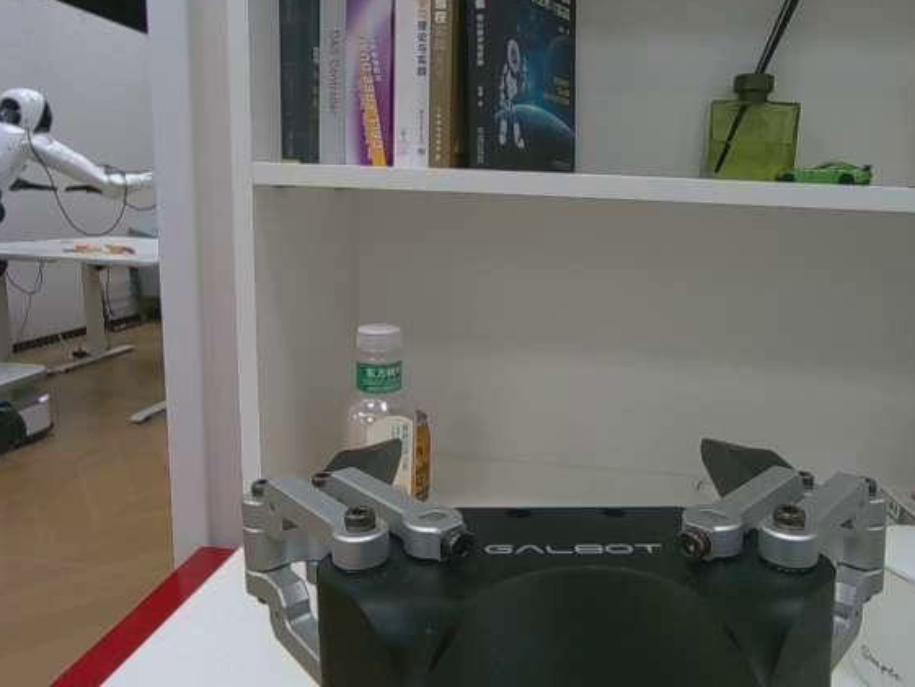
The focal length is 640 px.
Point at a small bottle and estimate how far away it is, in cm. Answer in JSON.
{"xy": [754, 131], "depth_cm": 66.8}
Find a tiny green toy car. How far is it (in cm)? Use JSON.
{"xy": [834, 172], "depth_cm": 55.9}
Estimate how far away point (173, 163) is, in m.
0.787
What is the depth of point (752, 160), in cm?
67.3
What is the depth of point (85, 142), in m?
3.926
